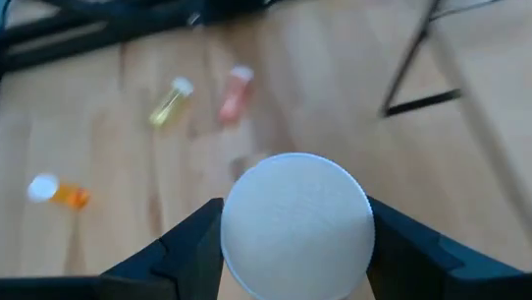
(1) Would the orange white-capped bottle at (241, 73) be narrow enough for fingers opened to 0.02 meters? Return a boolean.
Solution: false
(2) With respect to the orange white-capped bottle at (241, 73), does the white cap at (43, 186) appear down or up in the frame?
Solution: down
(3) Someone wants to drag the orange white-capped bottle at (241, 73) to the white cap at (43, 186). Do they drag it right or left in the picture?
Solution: left
